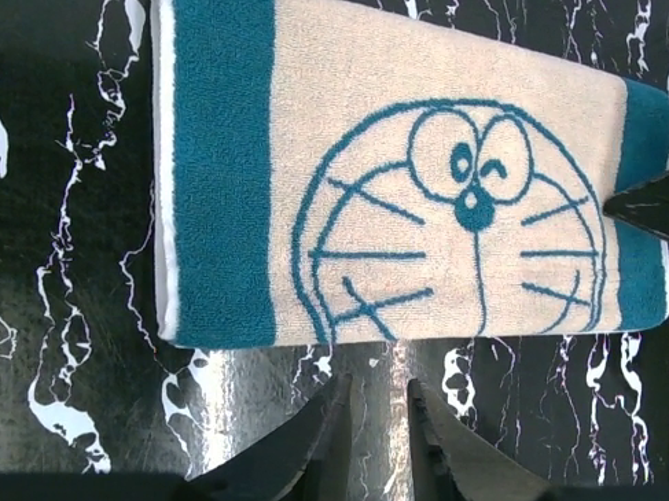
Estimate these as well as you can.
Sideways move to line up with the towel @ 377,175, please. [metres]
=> left: 0.004 metres
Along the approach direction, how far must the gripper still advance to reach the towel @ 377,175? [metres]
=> roughly 0.162 metres
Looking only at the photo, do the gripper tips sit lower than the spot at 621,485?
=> no
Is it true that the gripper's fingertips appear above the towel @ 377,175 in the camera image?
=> no
